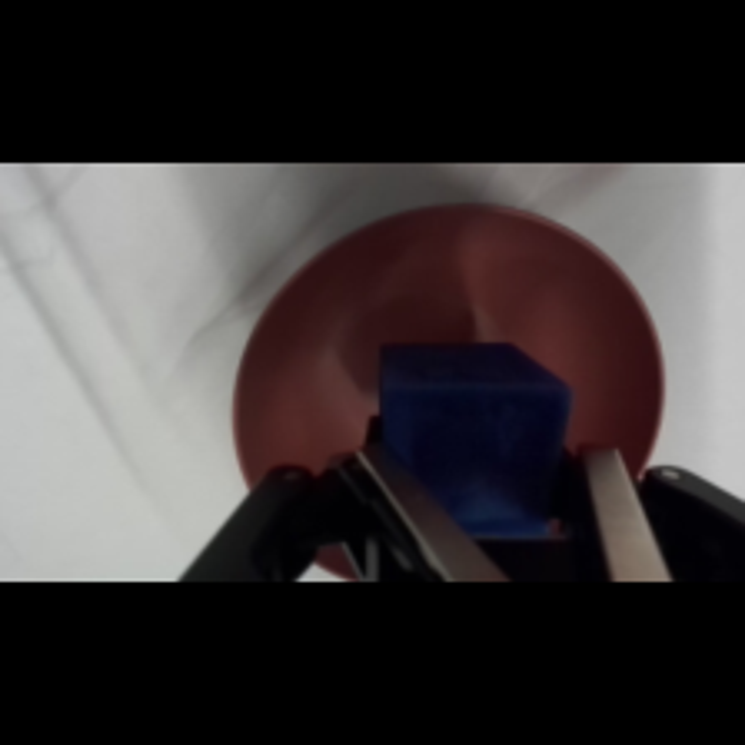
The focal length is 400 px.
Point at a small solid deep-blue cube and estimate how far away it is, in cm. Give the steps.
Pixel: (483, 427)
Edge pixels: (384, 440), (563, 440)
Size in the image = 563 - 384 = 179 px
True size ~ 5.3 cm
Distance from the camera = focal length * true size / size in the image = 400 * 5.3 / 179 = 11.8 cm
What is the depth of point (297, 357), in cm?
18.8
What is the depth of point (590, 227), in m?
0.20
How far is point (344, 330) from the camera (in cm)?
20.1
